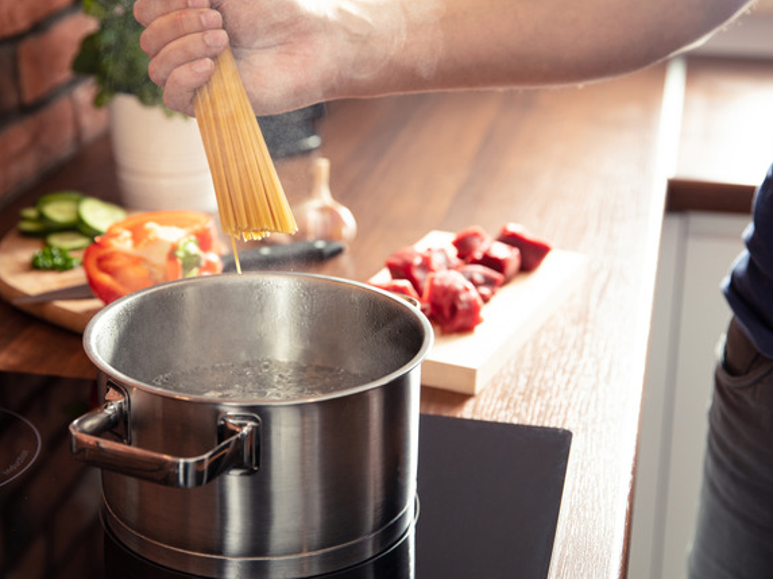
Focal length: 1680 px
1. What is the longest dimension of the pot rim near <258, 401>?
about 19.5cm
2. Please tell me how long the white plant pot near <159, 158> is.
about 12.9cm
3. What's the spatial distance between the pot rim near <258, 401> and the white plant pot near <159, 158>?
about 56.4cm
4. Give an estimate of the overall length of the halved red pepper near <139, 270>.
about 9.6cm
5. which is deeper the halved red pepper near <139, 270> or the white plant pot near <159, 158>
the white plant pot
